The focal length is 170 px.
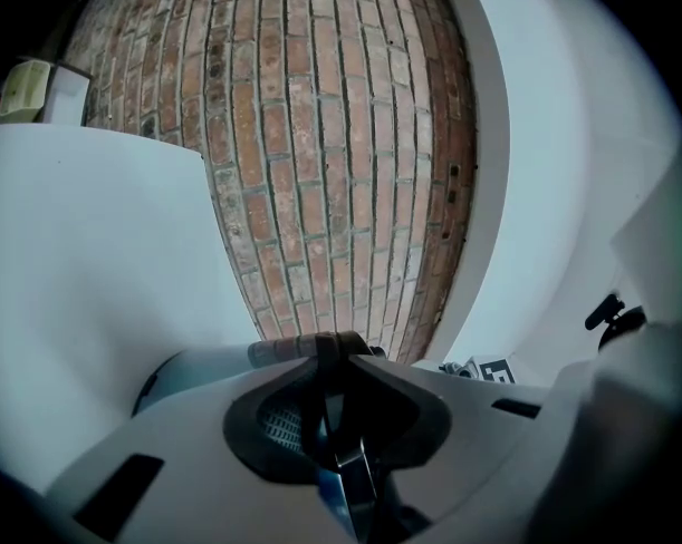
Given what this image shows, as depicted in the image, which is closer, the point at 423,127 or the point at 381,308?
the point at 423,127

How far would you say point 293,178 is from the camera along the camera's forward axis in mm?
319

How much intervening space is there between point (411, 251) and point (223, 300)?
50.1 cm

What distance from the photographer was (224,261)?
1.103 ft

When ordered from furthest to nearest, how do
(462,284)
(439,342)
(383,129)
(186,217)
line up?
(439,342)
(462,284)
(383,129)
(186,217)

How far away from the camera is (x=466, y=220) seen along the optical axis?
47.6 centimetres

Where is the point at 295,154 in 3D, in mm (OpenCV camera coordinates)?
(-92, -243, 298)

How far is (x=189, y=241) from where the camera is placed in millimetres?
215

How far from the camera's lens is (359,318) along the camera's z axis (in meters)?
0.550

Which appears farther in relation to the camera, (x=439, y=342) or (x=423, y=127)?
(x=439, y=342)

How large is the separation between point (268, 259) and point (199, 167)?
248 mm

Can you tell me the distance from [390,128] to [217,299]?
20.78 inches

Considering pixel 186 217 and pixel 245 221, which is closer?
pixel 186 217

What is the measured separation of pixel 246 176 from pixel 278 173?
6.8 centimetres

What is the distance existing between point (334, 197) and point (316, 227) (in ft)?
0.261

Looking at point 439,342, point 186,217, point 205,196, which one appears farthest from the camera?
point 439,342

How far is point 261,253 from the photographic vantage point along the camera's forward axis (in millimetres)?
372

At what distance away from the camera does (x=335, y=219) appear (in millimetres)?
382

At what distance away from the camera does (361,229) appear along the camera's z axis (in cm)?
41.0

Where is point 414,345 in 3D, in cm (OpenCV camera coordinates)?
(34.9, 34.4, 72.7)

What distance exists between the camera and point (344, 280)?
1.525 ft

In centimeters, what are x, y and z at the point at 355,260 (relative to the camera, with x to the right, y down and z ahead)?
(3.8, -3.1, 44.5)

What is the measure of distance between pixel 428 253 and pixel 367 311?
10.55 inches
